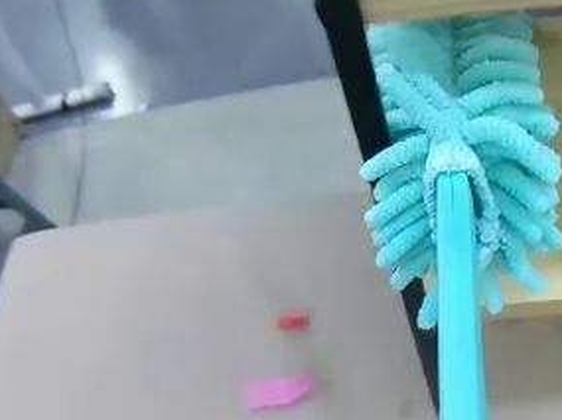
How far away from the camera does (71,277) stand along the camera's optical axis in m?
0.624

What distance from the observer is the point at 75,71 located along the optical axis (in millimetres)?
2434

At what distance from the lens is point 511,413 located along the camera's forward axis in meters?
0.440

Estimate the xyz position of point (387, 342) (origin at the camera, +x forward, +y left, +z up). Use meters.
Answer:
(0.498, -0.075, -0.093)

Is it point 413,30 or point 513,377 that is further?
point 513,377

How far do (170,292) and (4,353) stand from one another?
0.548 feet

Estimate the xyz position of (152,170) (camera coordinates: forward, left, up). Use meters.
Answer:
(2.010, 0.363, 0.115)

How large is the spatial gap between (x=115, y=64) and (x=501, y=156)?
7.659 ft

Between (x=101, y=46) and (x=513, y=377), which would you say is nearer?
(x=513, y=377)

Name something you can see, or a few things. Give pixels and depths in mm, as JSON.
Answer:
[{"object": "teal duster", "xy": [460, 176], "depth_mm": 191}]

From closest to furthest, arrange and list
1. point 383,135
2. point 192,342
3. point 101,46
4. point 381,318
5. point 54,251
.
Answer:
1. point 383,135
2. point 381,318
3. point 192,342
4. point 54,251
5. point 101,46

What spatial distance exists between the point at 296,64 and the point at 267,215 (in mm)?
1548

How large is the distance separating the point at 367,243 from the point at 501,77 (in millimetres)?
344

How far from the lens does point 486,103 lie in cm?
20.8

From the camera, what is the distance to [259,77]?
2.100m

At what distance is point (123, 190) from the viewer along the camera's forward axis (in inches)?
78.62

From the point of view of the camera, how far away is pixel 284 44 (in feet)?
7.072

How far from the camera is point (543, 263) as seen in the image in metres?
0.319
